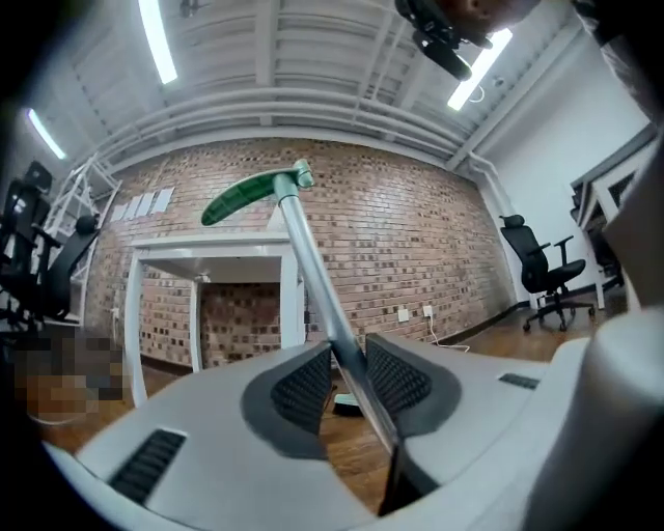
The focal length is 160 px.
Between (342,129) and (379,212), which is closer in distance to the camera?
(379,212)

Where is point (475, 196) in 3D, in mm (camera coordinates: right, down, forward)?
(2230, -1075, 1946)

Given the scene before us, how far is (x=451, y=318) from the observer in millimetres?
1198

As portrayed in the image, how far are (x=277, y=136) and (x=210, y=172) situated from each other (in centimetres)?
84.3

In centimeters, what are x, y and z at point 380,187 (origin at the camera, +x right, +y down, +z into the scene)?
(42.4, -76.8, 147.6)

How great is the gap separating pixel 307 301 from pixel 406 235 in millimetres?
1025

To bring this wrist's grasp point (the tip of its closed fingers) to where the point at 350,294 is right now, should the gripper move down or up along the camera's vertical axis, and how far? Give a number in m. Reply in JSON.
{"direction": "down", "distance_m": 0.172}

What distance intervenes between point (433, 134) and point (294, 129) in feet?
5.88

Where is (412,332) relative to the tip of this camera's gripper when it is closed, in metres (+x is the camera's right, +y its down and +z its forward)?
(0.567, 0.493, 0.983)

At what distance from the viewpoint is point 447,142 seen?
161.0 cm

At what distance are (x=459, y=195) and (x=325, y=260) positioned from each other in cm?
214.4

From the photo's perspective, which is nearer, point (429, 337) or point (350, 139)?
point (429, 337)

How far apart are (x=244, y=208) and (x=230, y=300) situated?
0.72 metres

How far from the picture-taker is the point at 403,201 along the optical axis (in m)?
1.48

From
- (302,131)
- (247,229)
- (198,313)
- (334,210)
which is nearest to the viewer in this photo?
(198,313)

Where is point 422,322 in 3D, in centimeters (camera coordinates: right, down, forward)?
(68.3, 48.5, 113.7)

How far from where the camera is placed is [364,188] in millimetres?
1427

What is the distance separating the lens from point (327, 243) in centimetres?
118.2

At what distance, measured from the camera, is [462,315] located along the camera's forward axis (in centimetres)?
123.0

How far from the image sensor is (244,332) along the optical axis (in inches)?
34.22

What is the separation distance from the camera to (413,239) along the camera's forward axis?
1363 millimetres

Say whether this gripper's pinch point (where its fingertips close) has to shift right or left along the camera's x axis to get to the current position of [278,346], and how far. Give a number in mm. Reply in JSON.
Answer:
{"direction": "left", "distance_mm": 390}

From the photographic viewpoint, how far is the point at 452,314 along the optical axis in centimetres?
121.3

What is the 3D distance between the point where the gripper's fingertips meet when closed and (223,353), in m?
1.15

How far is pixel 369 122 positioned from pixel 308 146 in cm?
83.6

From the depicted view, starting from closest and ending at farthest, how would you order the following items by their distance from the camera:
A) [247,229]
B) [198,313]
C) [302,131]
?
[198,313]
[247,229]
[302,131]
